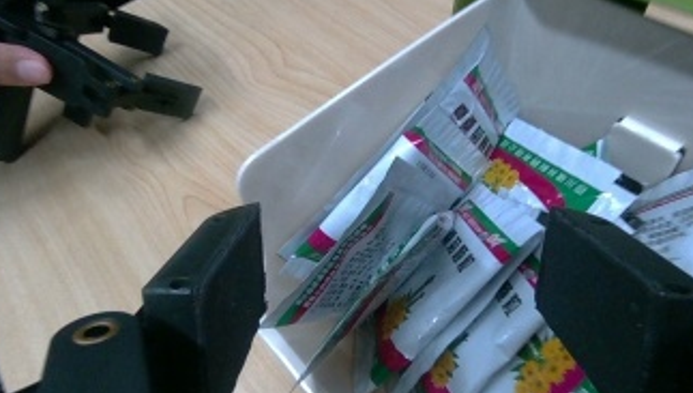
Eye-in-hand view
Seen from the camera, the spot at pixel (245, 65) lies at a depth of 36.1 cm.
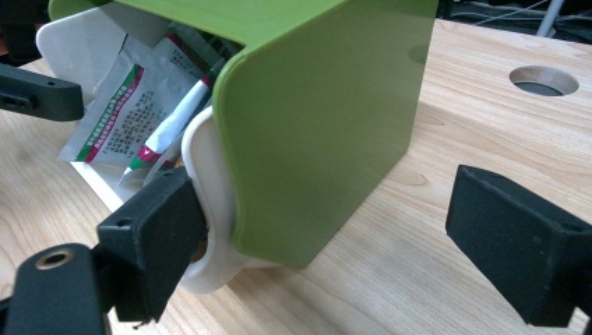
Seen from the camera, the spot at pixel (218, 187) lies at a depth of 8.8 cm.
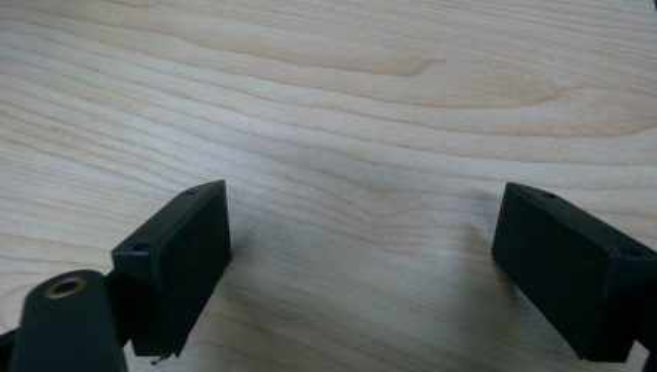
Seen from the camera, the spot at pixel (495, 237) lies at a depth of 10.0 cm.
